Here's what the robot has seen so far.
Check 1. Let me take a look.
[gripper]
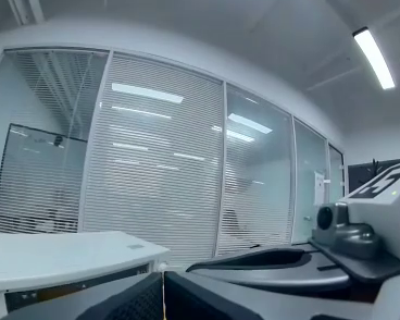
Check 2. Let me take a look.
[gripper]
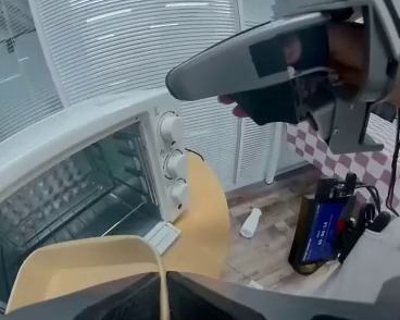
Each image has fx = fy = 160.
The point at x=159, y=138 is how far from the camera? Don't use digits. Two hundred thirty-five millimetres
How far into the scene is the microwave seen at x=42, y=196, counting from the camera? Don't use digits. Two hundred sixty-eight millimetres
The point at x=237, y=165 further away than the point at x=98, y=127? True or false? True
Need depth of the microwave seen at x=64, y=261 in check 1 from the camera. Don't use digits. One hundred ninety-four millimetres
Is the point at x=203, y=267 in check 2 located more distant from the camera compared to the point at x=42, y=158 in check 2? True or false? True
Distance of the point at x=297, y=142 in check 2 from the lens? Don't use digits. One thousand three hundred thirty-seven millimetres
